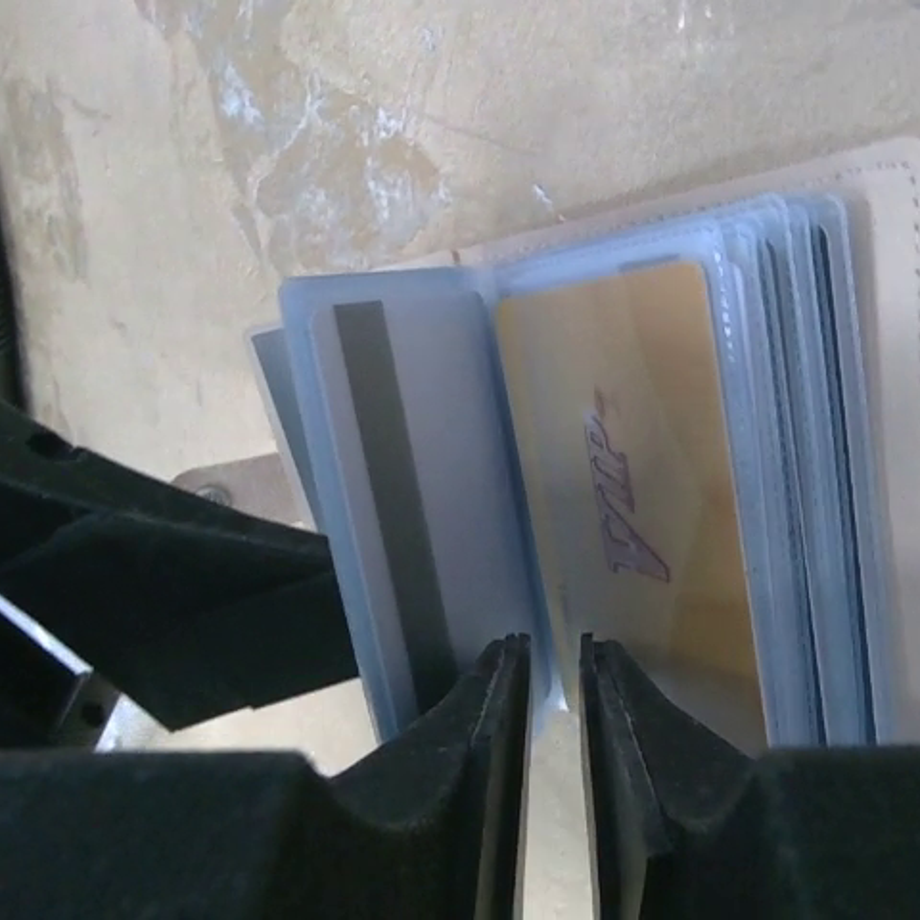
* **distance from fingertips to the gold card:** 5.0 cm
